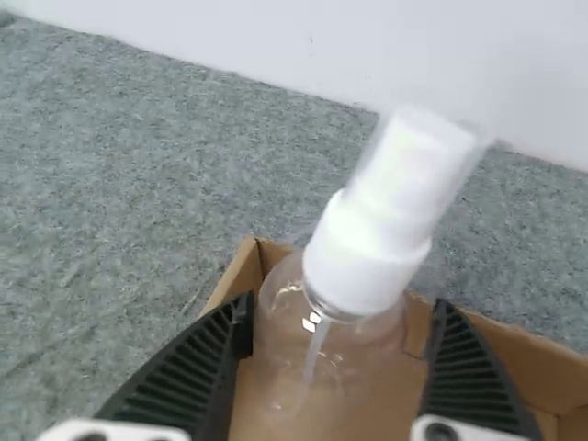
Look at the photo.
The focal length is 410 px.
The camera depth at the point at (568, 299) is 31.8cm.
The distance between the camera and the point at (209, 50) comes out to 44.5cm.
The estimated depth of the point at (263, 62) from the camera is 43.8cm.
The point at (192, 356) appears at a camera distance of 10.0cm.
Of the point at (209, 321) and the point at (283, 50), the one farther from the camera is the point at (283, 50).
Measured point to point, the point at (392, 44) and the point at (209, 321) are 35.0cm apart.
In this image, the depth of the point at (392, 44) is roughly 38.5cm.
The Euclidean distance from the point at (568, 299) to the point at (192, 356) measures 31.8cm.
